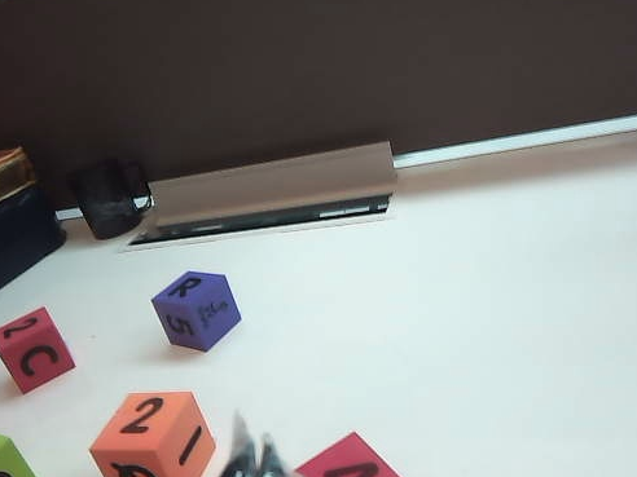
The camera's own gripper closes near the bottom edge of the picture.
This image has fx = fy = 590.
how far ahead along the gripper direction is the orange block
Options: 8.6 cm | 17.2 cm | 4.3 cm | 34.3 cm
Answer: 17.2 cm
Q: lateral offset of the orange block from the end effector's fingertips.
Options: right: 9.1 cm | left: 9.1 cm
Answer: left: 9.1 cm
